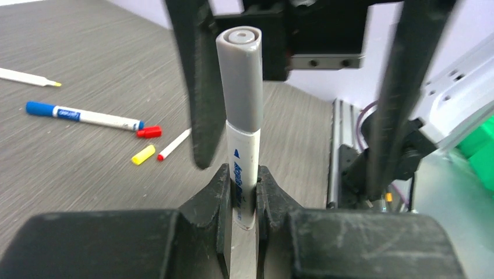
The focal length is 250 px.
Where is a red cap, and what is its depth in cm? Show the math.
Location: (151, 132)
Edges: (136, 134), (161, 130)
Apparent size = sqrt((161 - 136)**2 + (134 - 130)**2) = 25 px
True size ~ 3.4 cm
Depth = focal length * true size / apparent size = 250 * 3.4 / 25 = 34.0 cm
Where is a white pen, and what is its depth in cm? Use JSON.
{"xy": [239, 40], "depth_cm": 6.5}
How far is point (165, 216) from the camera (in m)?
0.035
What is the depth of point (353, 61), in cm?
15.7
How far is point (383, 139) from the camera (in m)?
0.109
